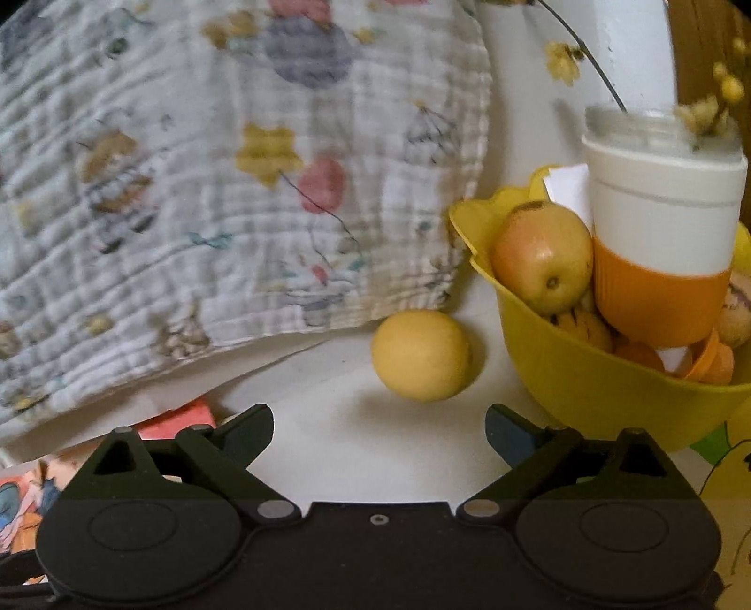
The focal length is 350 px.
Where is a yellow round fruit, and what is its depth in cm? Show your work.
Location: (422, 354)
Opposite edges: (371, 355), (471, 355)
Apparent span = 471 - 371 = 100 px
Actual span ~ 5.8 cm
Depth = focal length * actual span / apparent span = 350 * 5.8 / 100 = 20.3 cm
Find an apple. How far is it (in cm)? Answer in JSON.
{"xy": [541, 256], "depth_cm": 14.9}
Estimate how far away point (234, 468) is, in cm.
6.6
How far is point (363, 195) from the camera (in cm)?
16.1
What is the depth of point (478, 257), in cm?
15.5
